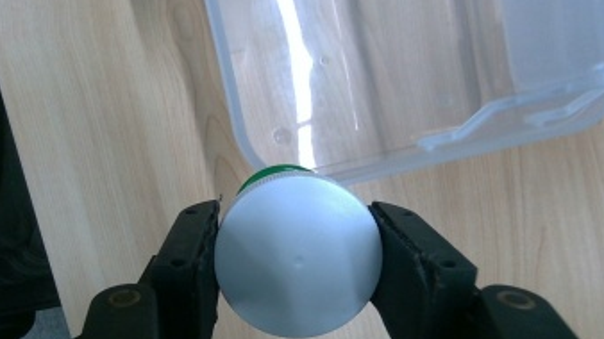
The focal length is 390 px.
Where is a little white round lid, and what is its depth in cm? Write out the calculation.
Pixel: (299, 243)
Edges: (298, 172), (298, 336)
Apparent span = 336 - 172 = 164 px
Physical span ≈ 3.9 cm
Distance from the camera = focal length * physical span / apparent span = 390 * 3.9 / 164 = 9.3 cm
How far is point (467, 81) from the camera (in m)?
0.278
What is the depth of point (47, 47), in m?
0.258
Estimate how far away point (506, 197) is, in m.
0.287
